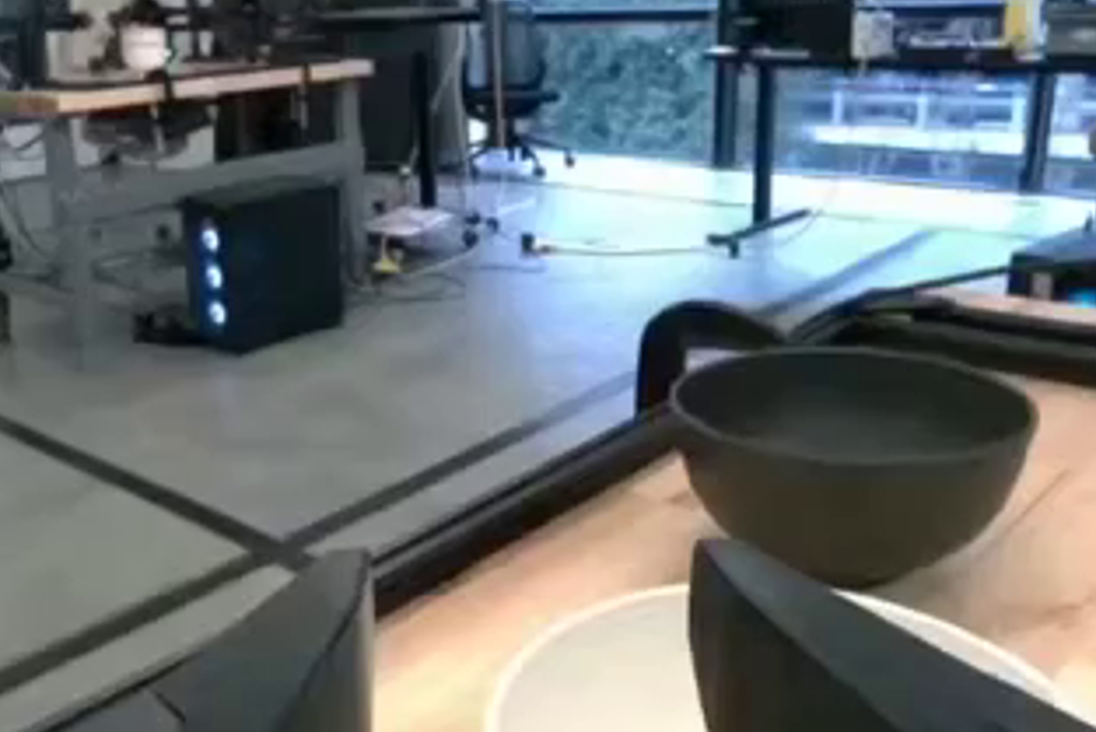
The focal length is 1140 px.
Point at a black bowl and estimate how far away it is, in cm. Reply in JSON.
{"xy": [912, 432], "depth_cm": 54.5}
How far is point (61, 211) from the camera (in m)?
3.40
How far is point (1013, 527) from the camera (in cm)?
52.9
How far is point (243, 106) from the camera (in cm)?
399.3
